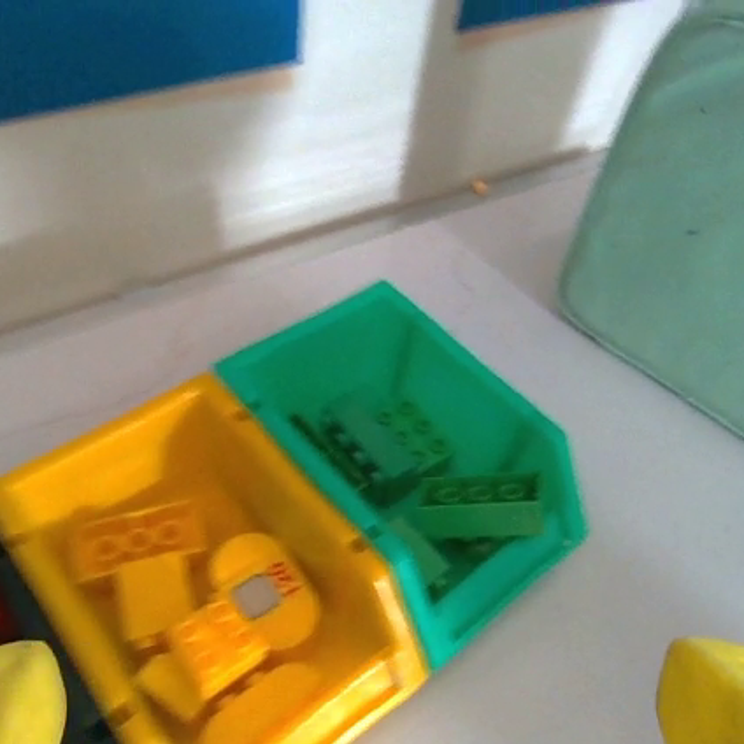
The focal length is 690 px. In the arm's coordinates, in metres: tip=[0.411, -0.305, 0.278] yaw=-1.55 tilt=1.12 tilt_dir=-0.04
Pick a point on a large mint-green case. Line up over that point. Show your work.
Large mint-green case: at (739, 258)
Going straight down, the gripper lands: below the image
Error right in the image: about 0.236 m
Error up in the image: about 0.280 m
Image right, in the arm's axes = (cos(yaw), sin(yaw)) = (cos(-1.55), sin(-1.55)) = (0.021, -1.000)
Image up, in the arm's axes = (-sin(yaw), cos(yaw)) = (1.000, 0.021)
Move = error right * image right + error up * image up = 0.236 * (0.021, -1.000) + 0.280 * (1.000, 0.021) = (0.285, -0.230) m
Target = tip + move = (0.411, -0.305) + (0.285, -0.230) = (0.696, -0.535) m
Length of the move = sqrt(0.285^2 + (-0.230)^2) = 0.366 m
Lined up before moving (within 0.02 m)? 0.366 >= 0.02, so no
